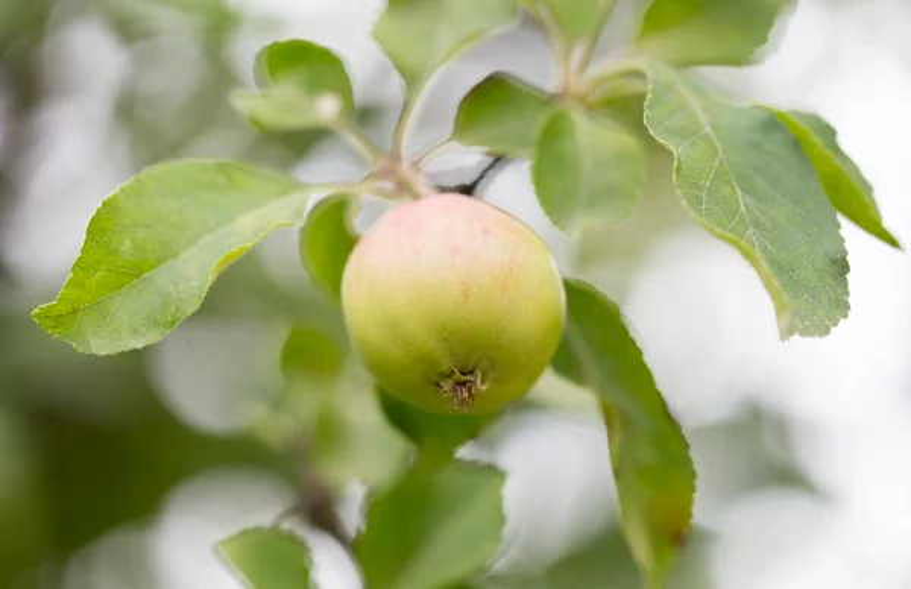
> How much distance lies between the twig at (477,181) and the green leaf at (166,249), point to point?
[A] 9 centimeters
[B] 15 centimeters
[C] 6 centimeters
A
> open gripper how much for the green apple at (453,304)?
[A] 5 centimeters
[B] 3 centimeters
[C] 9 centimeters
A
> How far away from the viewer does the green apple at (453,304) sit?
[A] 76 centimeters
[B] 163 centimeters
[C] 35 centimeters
C
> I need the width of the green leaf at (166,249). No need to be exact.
3 centimeters
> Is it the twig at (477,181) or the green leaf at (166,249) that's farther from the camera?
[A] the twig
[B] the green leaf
A
